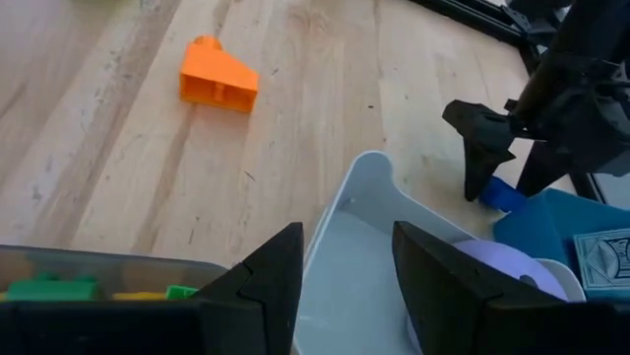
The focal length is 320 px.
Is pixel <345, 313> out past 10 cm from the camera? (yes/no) yes
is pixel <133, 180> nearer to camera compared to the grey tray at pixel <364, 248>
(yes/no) yes
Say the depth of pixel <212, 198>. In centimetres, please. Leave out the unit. 24.6
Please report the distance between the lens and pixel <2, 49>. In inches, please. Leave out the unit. 9.5
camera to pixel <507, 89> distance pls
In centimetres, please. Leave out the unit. 49.4
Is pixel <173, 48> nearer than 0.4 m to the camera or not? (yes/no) yes
